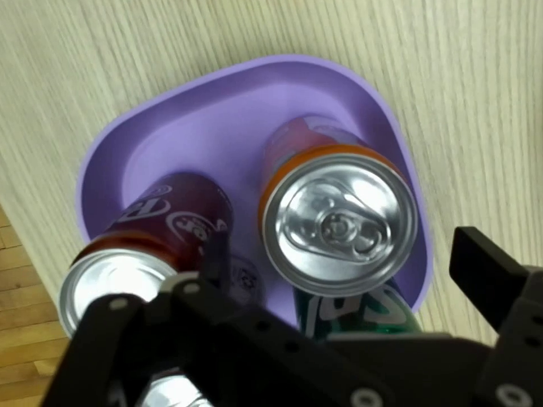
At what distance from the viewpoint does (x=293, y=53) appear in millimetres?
233

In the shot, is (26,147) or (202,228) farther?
(26,147)

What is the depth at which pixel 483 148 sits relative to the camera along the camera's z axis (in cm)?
24.5

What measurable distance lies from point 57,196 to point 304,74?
0.563 ft

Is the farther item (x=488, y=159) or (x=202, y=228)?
(x=488, y=159)

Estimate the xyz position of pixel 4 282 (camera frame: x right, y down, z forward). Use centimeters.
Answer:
(-74.9, 22.1, 114.6)

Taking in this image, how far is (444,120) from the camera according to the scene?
0.241 m

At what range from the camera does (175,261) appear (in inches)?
5.95

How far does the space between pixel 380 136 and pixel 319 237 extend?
0.101 meters

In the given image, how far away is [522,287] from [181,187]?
0.157 m

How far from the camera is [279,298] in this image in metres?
0.275

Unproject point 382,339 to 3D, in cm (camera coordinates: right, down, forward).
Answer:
(2.6, 3.2, 9.9)

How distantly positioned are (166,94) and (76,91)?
61 millimetres

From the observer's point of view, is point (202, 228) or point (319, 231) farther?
point (202, 228)

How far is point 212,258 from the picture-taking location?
13.3 centimetres

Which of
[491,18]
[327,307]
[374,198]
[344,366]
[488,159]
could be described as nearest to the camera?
[344,366]

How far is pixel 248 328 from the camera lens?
9.1cm

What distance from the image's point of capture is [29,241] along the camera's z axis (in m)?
0.273

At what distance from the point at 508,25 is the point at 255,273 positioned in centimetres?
19.9

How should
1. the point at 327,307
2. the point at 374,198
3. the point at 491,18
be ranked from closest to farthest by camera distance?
the point at 374,198 < the point at 327,307 < the point at 491,18

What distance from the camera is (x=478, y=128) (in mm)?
242

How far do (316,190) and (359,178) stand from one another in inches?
0.61

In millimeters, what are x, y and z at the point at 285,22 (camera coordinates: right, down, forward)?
(8, -99, 227)
